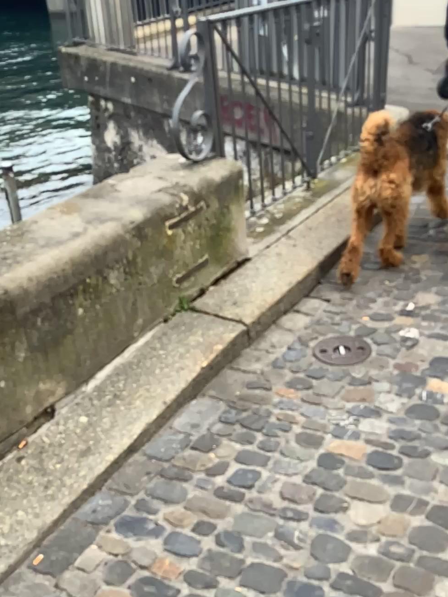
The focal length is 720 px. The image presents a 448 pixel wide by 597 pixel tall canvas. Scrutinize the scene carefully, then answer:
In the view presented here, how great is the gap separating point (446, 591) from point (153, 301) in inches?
65.2

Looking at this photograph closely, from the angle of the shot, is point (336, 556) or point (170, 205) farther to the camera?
point (170, 205)

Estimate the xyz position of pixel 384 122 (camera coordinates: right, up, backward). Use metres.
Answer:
(0.69, 0.75, -3.10)

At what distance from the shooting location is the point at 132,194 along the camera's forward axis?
2.94m

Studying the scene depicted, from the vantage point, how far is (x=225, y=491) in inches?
84.2

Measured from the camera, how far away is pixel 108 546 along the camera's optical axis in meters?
1.99

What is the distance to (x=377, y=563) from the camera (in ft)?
5.95

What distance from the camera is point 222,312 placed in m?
3.04

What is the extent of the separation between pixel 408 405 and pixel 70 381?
1181 mm

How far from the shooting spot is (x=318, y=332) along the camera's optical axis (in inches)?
117

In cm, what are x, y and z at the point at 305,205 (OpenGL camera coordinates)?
(46, 52, -407)

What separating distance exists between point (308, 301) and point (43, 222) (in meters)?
1.21

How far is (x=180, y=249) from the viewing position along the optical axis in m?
3.04

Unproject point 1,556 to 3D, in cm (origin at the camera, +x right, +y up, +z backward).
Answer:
(-61, -71, -196)

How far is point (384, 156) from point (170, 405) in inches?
56.3

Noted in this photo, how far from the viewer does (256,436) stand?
7.76ft

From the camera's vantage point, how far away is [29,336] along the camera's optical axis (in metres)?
2.33

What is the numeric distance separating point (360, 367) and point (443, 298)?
670 mm

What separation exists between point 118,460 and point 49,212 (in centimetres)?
101
